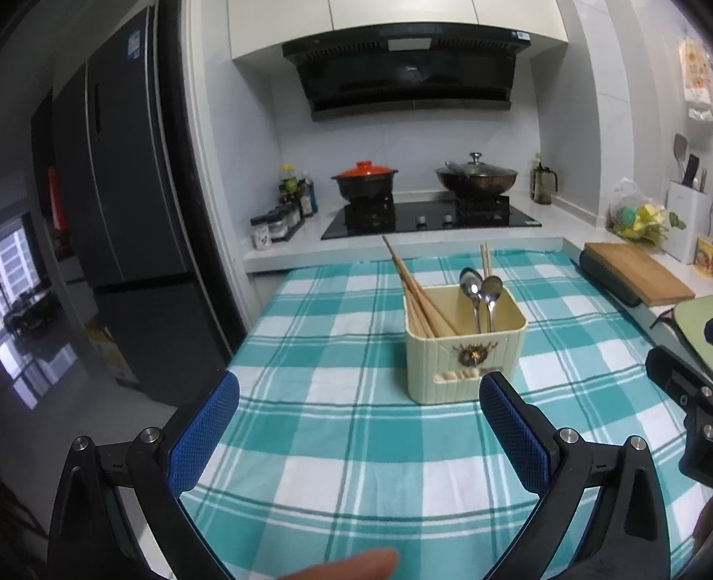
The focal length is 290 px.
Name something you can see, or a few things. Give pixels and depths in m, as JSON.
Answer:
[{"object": "dark fridge", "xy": [117, 215], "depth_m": 0.778}, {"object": "cream utensil holder", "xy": [467, 355], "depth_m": 0.325}, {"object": "teal checked tablecloth", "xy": [359, 449], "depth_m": 0.330}]

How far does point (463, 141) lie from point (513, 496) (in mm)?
1303

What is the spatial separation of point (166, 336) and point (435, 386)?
1113 mm

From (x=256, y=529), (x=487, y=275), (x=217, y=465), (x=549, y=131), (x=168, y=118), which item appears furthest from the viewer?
(x=549, y=131)

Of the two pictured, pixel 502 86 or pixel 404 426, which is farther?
pixel 502 86

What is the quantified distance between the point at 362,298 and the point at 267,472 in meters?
0.441

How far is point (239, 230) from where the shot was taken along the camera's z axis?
855 mm

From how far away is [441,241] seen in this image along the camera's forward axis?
2.536ft

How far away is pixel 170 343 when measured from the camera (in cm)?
102.4

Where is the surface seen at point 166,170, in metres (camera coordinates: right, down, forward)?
(-0.579, -0.365, 0.683)

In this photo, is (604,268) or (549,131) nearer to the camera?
(604,268)

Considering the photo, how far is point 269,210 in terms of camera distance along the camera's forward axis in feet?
3.526

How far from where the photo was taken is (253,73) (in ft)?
2.877

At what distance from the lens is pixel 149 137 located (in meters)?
0.633

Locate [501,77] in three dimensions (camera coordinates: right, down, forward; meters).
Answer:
(0.581, -0.853, 0.814)

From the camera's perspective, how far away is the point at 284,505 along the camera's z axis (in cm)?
26.2

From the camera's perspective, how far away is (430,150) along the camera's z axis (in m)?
1.158

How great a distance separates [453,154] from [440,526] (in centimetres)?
131.8
